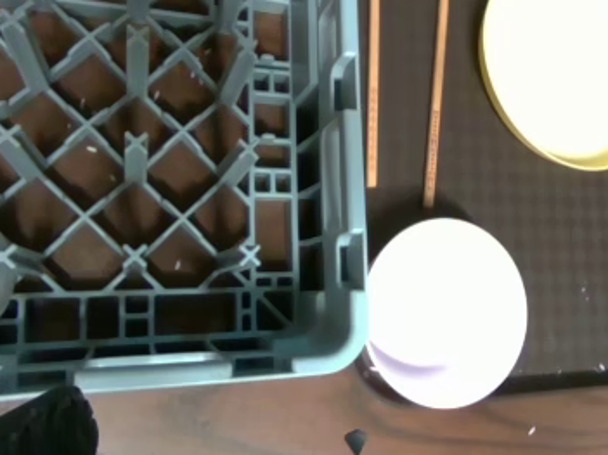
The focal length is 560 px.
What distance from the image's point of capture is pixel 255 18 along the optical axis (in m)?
0.381

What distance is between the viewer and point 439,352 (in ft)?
1.285

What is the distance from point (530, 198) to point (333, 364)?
248 mm

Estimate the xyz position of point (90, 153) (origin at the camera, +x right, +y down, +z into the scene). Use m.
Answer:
(-0.125, -0.044, 0.345)

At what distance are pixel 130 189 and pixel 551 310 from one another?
1.056 feet

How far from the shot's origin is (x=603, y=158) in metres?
0.449

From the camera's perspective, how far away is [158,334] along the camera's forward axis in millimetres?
338

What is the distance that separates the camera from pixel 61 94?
1.132ft

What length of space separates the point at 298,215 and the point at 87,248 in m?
0.127

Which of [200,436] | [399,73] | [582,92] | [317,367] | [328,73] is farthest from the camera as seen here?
[582,92]

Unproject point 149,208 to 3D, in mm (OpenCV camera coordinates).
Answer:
(-92, -12, 348)

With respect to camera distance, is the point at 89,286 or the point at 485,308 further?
the point at 485,308

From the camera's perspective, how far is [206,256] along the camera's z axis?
353 millimetres

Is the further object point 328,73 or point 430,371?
point 430,371

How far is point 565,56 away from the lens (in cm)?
45.8

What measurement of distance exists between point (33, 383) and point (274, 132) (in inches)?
8.01

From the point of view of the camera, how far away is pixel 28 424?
0.286ft

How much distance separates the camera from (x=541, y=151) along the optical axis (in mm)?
430

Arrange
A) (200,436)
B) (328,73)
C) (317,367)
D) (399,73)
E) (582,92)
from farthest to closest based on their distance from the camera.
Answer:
(582,92) → (399,73) → (200,436) → (328,73) → (317,367)

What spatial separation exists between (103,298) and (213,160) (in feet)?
0.348

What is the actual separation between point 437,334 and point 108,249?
22.4 cm

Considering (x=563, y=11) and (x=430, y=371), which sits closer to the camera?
(x=430, y=371)

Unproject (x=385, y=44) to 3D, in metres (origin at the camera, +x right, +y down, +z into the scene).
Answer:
(0.061, -0.136, 0.413)
